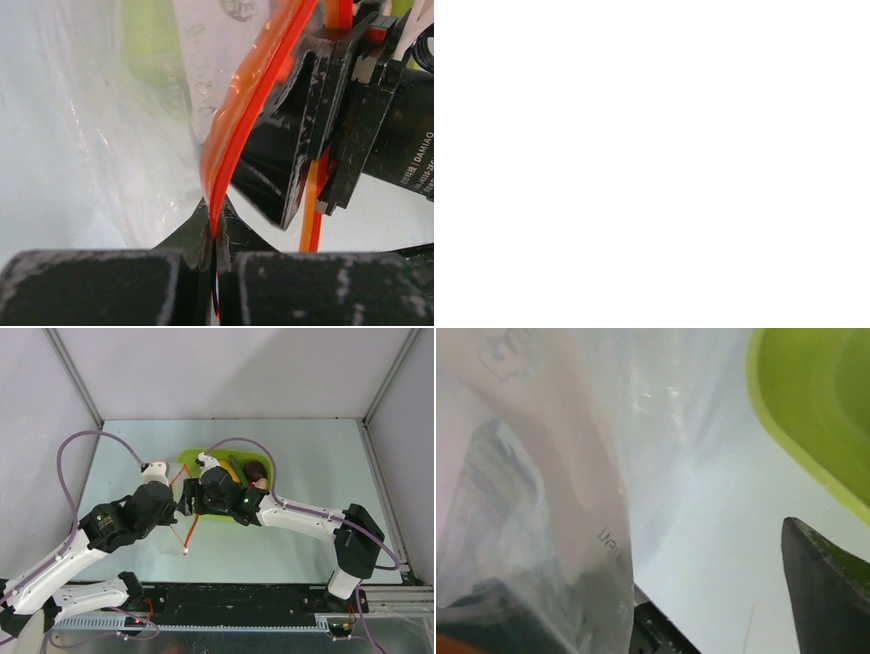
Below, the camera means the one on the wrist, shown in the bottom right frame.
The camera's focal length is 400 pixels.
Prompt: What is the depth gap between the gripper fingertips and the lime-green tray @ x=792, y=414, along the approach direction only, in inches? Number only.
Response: 4.4

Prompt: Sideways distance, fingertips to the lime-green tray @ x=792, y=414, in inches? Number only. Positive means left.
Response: -2.2

